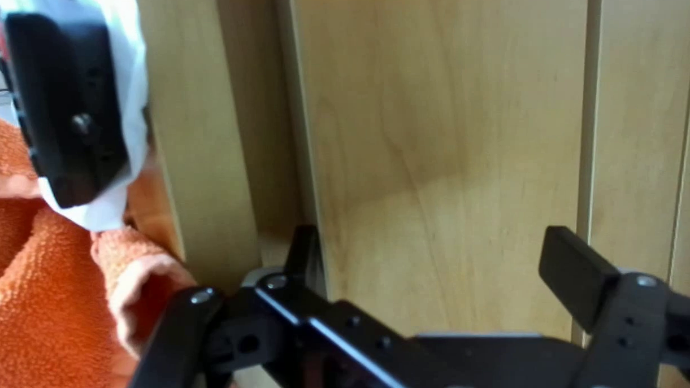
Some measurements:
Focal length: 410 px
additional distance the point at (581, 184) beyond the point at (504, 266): 0.047 m
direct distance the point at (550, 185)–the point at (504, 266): 0.062 m
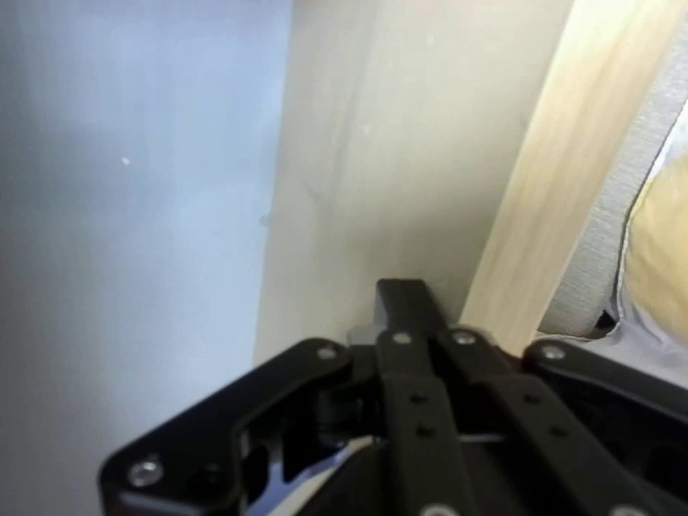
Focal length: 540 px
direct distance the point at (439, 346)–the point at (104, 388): 0.298 m
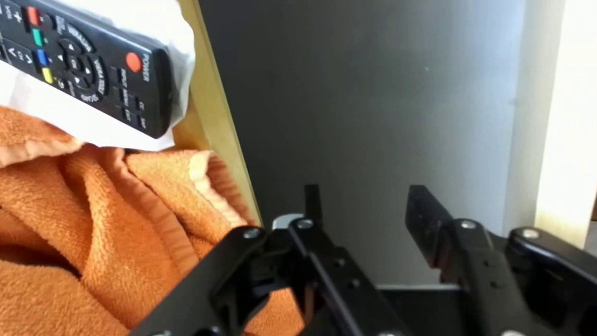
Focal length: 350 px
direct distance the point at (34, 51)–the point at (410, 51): 0.303 m
